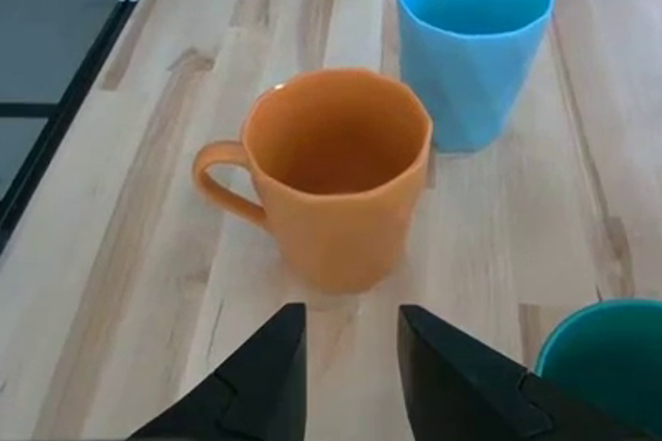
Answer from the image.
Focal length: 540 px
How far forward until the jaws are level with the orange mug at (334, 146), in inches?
8 inches

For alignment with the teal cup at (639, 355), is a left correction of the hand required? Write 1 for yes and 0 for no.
0

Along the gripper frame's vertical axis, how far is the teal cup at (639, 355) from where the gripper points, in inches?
2 inches down

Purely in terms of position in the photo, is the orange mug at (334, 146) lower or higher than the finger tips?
higher

